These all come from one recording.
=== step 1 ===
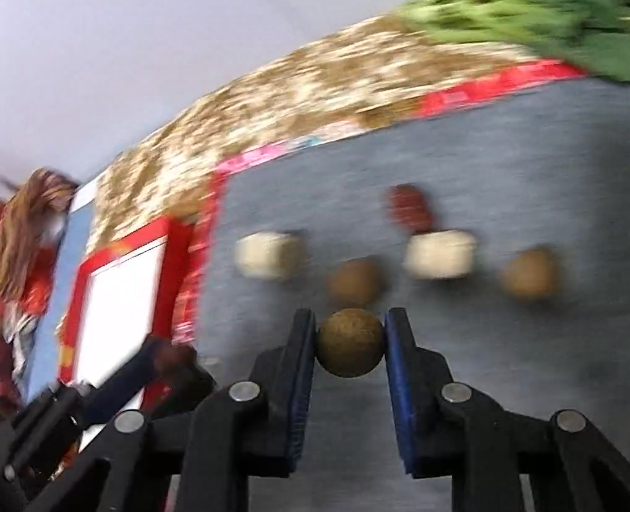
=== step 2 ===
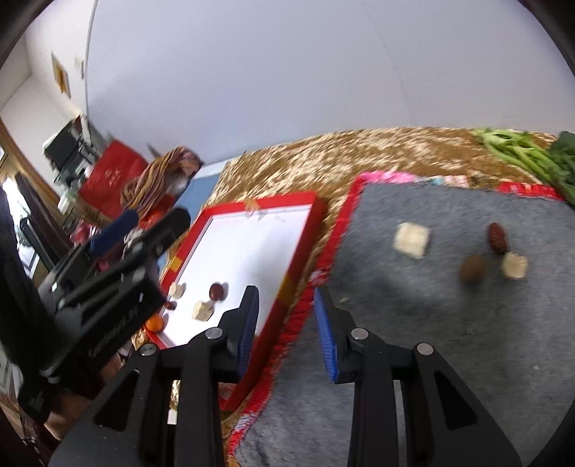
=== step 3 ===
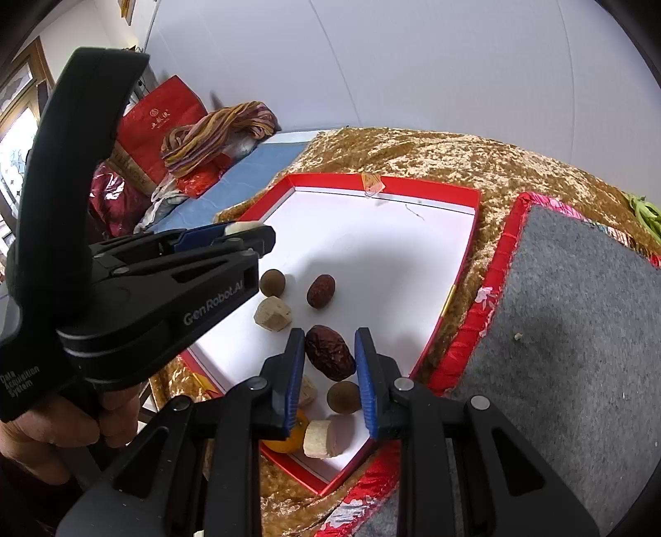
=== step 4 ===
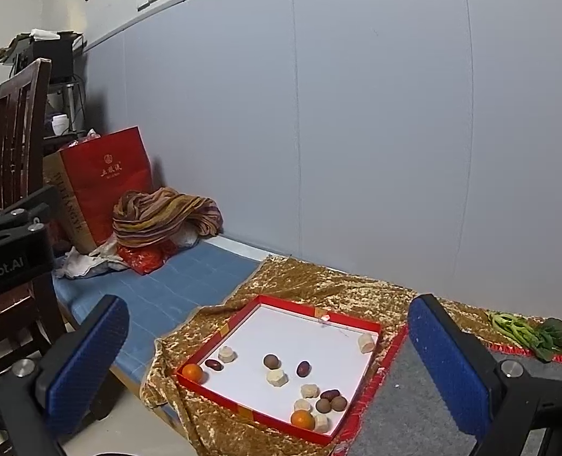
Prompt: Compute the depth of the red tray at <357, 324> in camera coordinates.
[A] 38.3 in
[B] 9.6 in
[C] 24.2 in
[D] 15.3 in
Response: [C]

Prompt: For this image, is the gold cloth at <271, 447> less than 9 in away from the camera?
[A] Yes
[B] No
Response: [B]

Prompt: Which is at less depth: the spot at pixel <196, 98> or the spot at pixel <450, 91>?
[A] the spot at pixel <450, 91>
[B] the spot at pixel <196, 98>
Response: [A]

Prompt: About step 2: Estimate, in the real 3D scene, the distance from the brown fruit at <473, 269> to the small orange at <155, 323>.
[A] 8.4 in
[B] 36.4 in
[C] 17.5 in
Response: [C]

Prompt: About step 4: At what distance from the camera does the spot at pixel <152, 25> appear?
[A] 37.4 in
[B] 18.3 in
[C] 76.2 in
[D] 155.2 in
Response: [A]

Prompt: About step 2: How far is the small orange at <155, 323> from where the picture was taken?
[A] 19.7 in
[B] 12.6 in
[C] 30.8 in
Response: [B]

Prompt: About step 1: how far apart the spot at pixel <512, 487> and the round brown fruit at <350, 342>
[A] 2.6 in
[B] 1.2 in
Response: [A]

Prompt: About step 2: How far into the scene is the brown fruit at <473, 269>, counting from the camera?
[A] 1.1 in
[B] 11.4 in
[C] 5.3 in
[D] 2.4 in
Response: [C]

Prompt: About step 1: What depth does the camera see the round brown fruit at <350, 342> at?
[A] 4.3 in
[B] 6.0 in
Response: [A]

